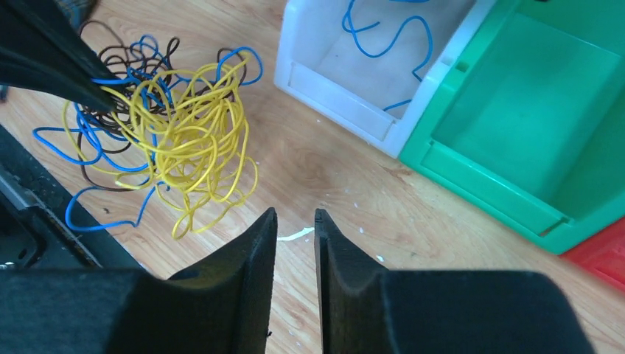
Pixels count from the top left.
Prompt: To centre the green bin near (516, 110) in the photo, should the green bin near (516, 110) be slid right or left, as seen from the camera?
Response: Left.

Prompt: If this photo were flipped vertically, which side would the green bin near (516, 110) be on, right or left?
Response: Right.

